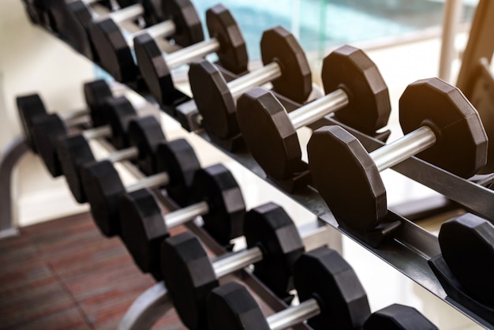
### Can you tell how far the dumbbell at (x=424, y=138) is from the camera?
1.53m

